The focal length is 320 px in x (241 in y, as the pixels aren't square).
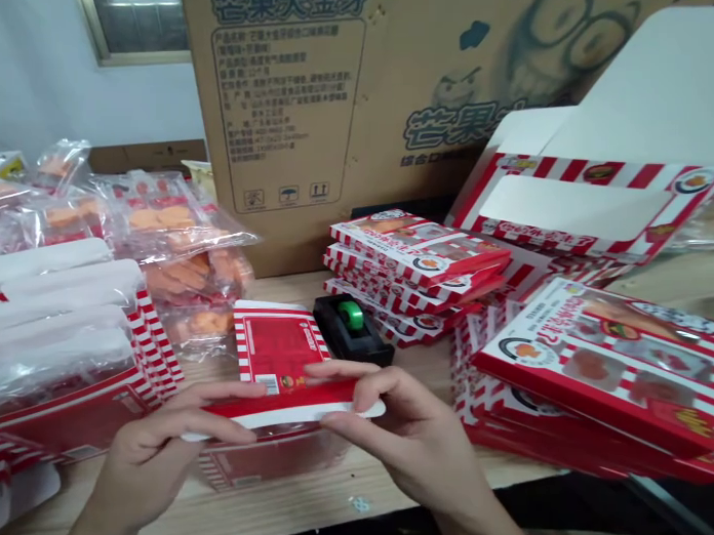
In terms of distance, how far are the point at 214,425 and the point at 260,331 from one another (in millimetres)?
289

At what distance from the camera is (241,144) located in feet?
1.44

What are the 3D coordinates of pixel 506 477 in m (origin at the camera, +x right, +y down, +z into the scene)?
(0.146, 0.285, 0.376)

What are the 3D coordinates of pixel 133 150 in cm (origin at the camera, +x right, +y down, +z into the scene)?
(-127.2, -93.4, 167.4)

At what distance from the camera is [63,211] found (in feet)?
1.19

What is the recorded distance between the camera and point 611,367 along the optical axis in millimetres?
325

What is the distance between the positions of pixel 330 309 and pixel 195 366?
0.743ft

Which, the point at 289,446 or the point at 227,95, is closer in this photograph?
the point at 289,446

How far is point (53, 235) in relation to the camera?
0.34 meters

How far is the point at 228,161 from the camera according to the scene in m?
0.44

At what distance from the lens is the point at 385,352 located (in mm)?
436

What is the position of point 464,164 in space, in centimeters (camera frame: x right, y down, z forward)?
(16.1, -22.2, 64.7)

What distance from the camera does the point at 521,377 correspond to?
30.5cm

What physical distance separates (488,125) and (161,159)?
180.0 centimetres

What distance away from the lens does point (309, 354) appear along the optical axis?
0.43 meters

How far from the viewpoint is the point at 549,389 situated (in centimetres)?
29.9

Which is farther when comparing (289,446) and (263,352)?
(263,352)

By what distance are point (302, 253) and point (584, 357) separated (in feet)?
1.47

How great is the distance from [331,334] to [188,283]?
0.24m

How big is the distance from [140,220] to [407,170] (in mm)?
438
